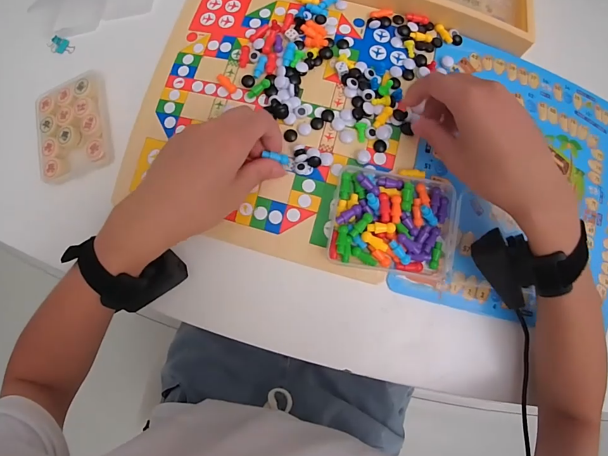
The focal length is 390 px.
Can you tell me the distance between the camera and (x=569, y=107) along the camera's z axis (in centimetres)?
36.4

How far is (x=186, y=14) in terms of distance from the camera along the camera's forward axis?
1.257ft

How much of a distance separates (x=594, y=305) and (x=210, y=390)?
433mm

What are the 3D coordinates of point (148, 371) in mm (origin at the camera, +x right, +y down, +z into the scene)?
(-278, 261, 631)

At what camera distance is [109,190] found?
14.76 inches

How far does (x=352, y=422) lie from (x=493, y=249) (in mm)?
294

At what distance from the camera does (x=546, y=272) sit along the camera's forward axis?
0.250 metres

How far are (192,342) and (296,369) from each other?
0.496 feet

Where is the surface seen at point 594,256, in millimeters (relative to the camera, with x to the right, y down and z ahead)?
(331, 34, 351)

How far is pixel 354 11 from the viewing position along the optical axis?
378mm

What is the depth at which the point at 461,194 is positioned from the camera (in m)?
0.350

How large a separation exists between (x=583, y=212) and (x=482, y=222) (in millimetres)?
138

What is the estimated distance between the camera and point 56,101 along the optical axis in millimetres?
357

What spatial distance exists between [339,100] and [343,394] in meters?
0.371

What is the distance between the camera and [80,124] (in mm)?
355

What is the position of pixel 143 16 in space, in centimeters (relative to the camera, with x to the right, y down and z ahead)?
(-18.9, -25.2, 38.6)

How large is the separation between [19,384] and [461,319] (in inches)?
16.48

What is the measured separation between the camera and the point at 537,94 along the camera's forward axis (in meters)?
0.366
